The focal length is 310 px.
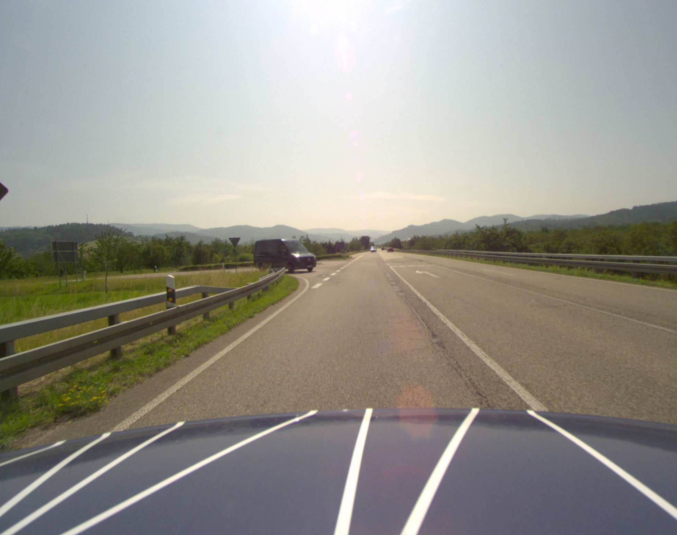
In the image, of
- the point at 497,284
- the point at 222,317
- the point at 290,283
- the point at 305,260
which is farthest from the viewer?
the point at 305,260

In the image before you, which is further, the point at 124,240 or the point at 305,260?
the point at 124,240

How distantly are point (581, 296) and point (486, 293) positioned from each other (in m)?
2.61

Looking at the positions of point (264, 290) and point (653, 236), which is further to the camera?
point (653, 236)

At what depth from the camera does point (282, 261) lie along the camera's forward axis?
23518 millimetres

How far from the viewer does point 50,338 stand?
403cm

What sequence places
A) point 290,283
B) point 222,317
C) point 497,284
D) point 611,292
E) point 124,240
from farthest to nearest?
1. point 124,240
2. point 290,283
3. point 497,284
4. point 611,292
5. point 222,317

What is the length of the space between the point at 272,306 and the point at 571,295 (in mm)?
8884

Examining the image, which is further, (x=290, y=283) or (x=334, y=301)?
(x=290, y=283)

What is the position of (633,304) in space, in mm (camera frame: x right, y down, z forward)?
(7377, 919, 7171)

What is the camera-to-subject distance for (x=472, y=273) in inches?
640

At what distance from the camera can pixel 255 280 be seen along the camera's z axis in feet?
62.5

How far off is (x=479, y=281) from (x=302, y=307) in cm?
765

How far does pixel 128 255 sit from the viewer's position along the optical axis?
184 ft

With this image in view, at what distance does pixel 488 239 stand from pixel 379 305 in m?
34.0

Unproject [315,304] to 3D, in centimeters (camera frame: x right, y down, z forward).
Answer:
(-65, 112, 984)

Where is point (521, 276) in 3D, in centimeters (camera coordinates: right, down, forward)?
(880, 41, 1423)

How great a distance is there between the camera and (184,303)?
6.57 metres

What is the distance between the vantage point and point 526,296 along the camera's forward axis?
8861 millimetres

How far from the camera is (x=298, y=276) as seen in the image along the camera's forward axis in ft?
65.7

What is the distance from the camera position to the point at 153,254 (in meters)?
50.4

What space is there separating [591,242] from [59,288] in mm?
52616

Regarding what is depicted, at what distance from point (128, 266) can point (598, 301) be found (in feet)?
226
